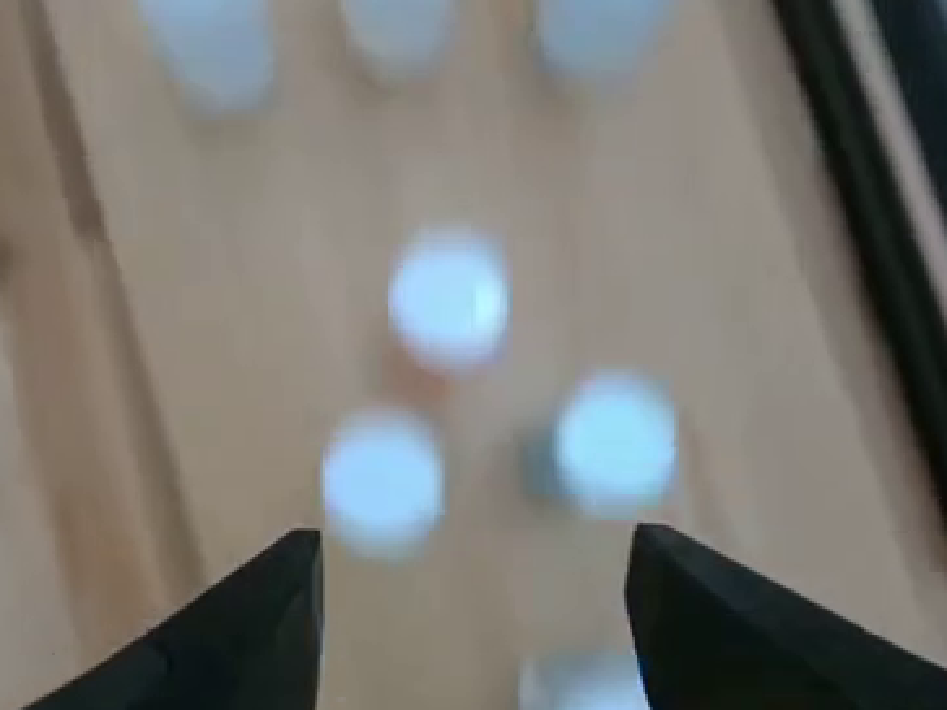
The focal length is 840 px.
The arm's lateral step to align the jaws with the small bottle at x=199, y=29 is 8.2 centimeters left.
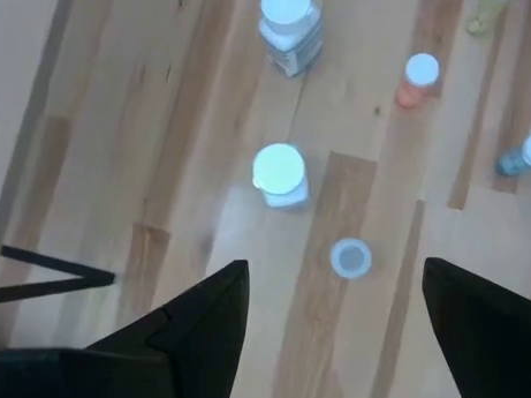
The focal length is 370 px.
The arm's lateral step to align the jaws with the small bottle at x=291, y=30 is 1.9 centimeters left.
